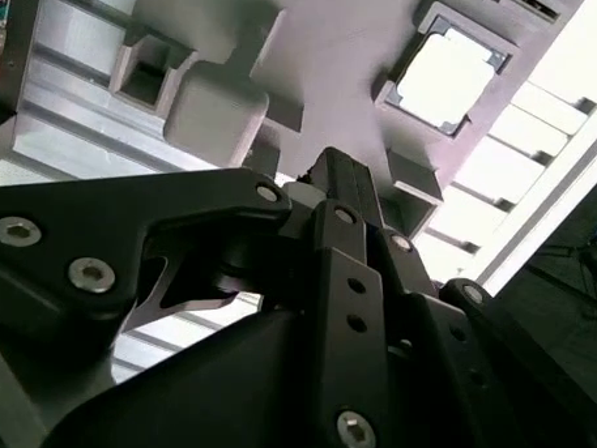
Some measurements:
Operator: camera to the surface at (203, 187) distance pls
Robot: Maybe 10.8 cm.
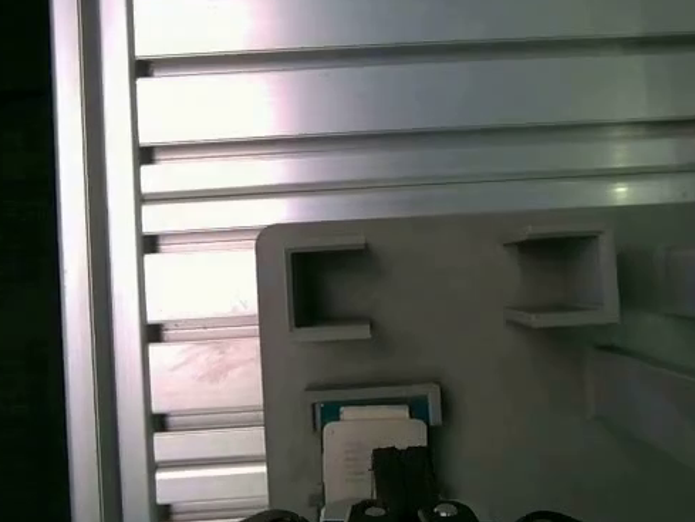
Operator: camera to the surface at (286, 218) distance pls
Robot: Maybe 25.5 cm.
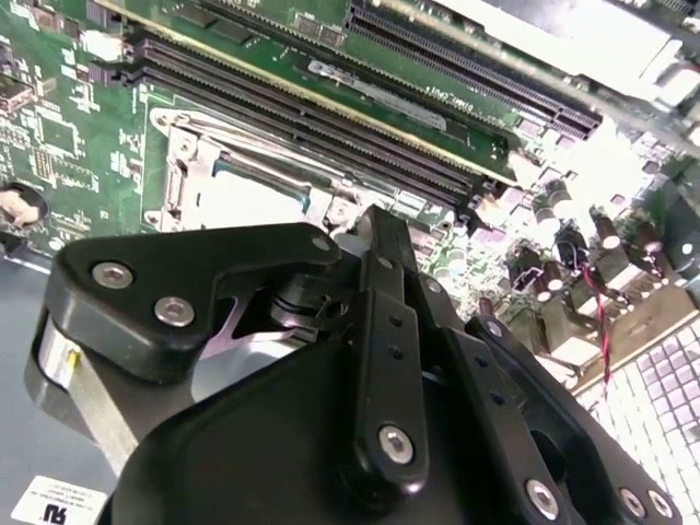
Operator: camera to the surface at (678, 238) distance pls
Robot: Maybe 16.6 cm.
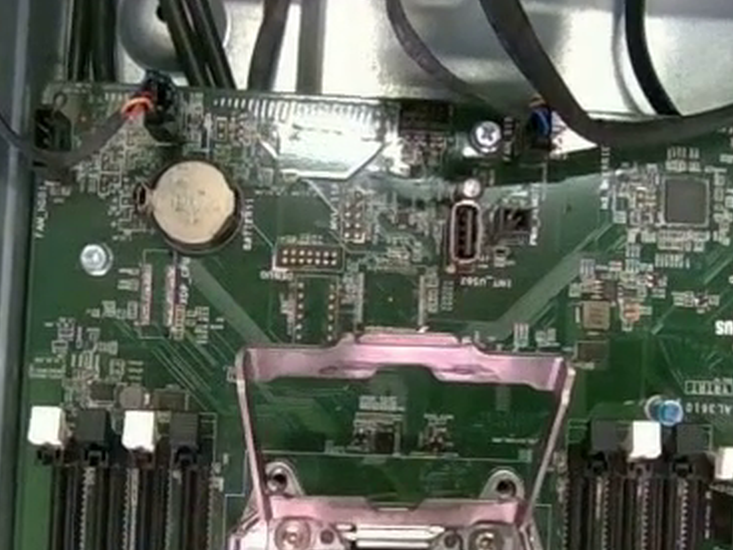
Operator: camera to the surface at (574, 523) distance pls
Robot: Maybe 18.7 cm.
